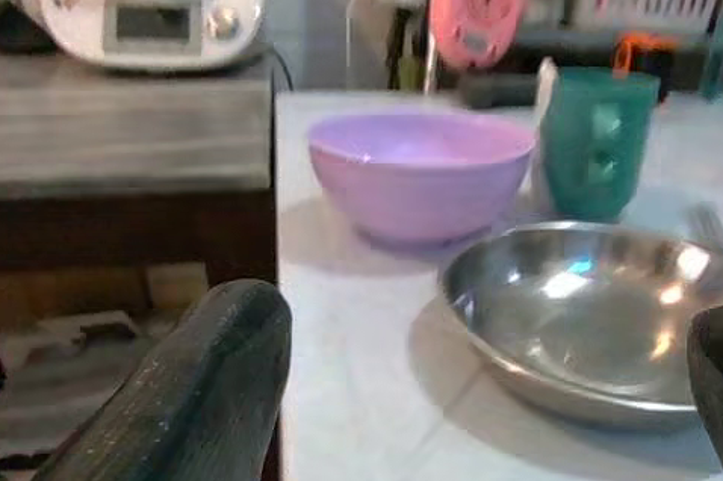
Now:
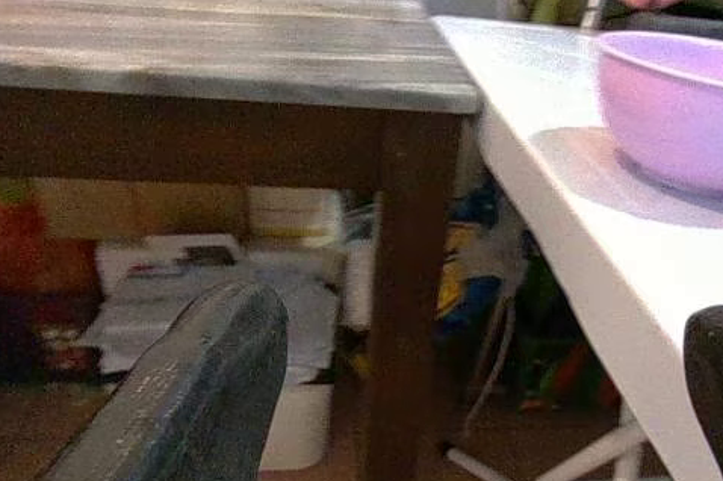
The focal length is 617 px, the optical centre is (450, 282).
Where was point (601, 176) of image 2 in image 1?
[329, 239]
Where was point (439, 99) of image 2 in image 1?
[228, 179]
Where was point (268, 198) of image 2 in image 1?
[162, 273]
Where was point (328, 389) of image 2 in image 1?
hidden
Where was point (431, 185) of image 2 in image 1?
[247, 253]
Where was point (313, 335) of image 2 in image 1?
hidden
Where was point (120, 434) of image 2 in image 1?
on the gripper
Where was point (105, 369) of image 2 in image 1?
out of view
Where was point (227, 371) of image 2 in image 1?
on the gripper
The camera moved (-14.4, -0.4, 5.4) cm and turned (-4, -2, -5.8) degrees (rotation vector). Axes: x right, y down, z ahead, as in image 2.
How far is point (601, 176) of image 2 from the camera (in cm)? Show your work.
In image 1: (329, 239)
Lens distortion: small
With the camera's turn undone = (329, 239) rotated by (4, 2, 5.8) degrees = (357, 185)
Parallax in x = 357 − 601 = -244 px
Pixels from centre = 357 − 450 = -93 px
Depth = (focal length × move right − pixels from centre × move ahead) ÷ parallax = (617 × (-14.4) − (-93) × 5.4) ÷ (-244) = (-8884.8 − (-502.2)) ÷ (-244) = -8382.6 ÷ (-244) = 34.4 cm
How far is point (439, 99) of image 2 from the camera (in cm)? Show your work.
In image 1: (228, 179)
Lens distortion: small
With the camera's turn undone = (228, 179) rotated by (4, 2, 5.8) degrees = (263, 115)
Parallax in x = 263 − 439 = -176 px
Pixels from centre = 263 − 450 = -187 px
Depth = (focal length × move right − pixels from centre × move ahead) ÷ parallax = (617 × (-14.4) − (-187) × 5.4) ÷ (-176) = (-8884.8 − (-1009.8)) ÷ (-176) = -7875 ÷ (-176) = 44.7 cm
